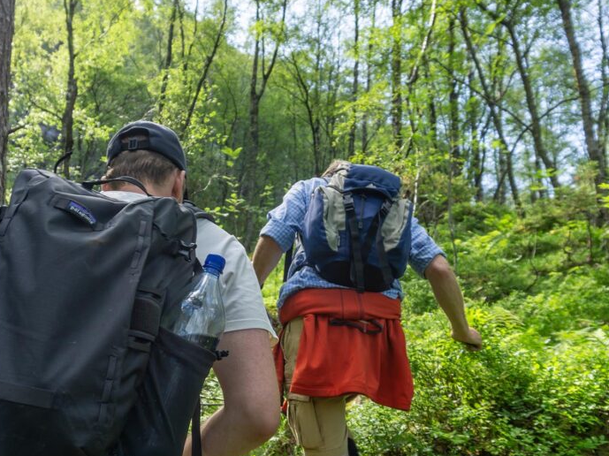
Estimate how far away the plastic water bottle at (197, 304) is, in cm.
135.0
